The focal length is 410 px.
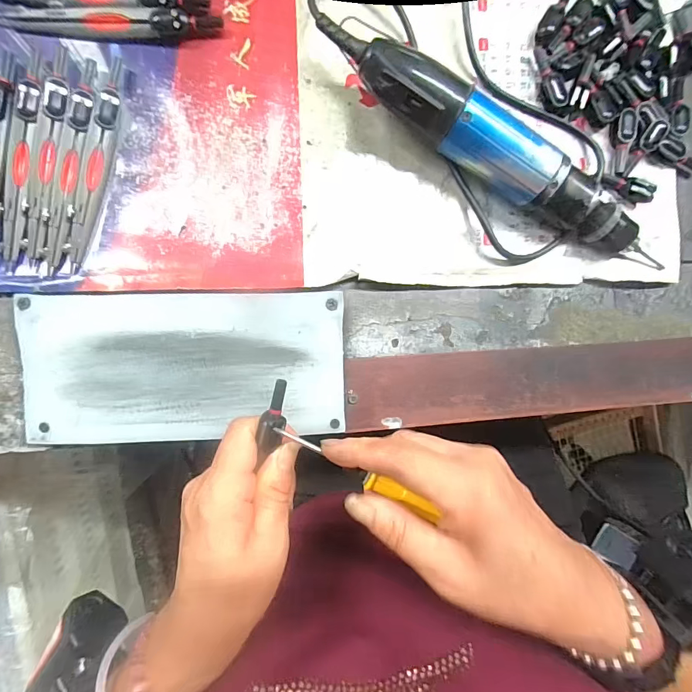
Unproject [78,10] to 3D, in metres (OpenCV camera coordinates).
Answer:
(-0.165, -0.208, 0.254)

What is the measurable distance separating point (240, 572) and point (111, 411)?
0.425 feet

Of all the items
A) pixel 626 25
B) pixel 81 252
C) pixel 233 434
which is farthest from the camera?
pixel 626 25

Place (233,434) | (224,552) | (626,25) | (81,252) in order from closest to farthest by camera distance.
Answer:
(224,552)
(233,434)
(81,252)
(626,25)

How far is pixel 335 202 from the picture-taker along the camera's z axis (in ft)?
0.91

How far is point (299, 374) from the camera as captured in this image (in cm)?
26.9

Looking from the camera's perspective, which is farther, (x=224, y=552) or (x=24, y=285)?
(x=24, y=285)

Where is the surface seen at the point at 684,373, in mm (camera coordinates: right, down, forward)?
(254, 20, 308)

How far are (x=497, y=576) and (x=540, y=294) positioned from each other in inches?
7.67

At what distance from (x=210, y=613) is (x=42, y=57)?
0.34 m

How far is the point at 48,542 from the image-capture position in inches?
18.65

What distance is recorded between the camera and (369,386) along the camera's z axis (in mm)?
282

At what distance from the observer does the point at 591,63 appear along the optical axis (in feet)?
0.94

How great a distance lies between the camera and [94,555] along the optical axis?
56.3 centimetres

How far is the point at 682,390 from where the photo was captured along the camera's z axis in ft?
1.00

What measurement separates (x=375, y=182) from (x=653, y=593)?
0.943ft

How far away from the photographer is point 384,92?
0.24 metres

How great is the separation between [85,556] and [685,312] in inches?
28.33

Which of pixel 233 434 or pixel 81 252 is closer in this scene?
pixel 233 434

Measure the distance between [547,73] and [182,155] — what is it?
0.26m

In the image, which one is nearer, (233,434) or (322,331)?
(233,434)

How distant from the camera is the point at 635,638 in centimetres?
19.5

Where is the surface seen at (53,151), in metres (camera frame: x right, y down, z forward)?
(-0.178, -0.118, 0.250)
